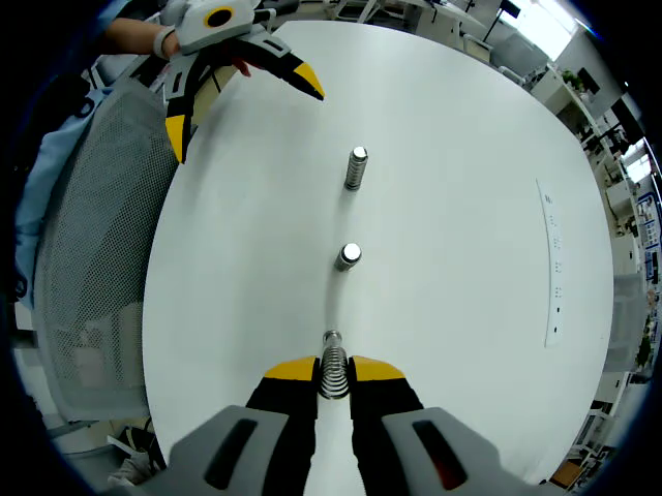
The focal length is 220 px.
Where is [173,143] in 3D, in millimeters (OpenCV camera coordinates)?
(-148, -102, 138)

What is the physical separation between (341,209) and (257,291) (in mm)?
120

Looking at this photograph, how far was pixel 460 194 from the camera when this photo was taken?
0.233m

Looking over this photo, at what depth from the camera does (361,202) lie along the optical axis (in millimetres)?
223

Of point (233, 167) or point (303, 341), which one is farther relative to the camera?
point (233, 167)

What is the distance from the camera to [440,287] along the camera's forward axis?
0.692 feet

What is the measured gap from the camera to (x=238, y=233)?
0.211 m

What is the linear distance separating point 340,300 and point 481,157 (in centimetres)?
29.0

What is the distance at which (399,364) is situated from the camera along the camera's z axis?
19.5 centimetres

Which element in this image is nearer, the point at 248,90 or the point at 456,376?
the point at 456,376

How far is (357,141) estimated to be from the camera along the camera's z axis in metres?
0.239

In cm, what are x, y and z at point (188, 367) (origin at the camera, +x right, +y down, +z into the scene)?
(-16.6, 12.8, 18.0)

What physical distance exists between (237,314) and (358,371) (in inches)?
5.99

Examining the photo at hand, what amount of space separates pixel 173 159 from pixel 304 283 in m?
0.279

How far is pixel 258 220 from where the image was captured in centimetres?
21.4

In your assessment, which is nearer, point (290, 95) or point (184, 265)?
point (184, 265)

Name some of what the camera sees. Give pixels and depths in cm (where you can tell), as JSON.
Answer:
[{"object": "mesh chair", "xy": [93, 239]}, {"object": "spring", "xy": [334, 371], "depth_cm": 10.1}]

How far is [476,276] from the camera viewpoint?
0.215m
